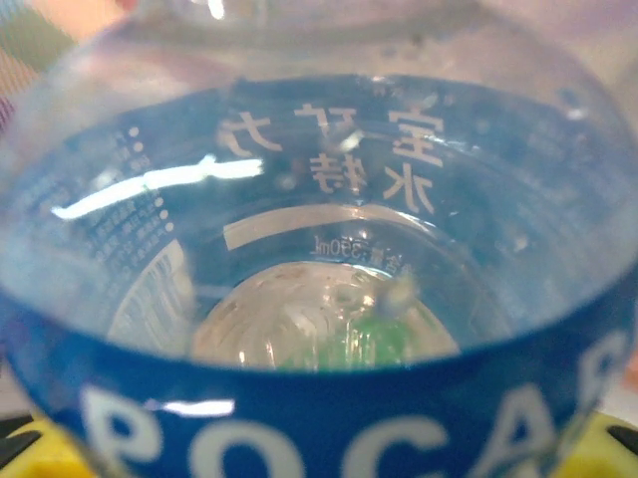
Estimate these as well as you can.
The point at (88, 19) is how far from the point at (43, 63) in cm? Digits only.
10.8
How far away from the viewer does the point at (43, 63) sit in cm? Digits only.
54.1
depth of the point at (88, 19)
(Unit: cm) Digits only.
49.2
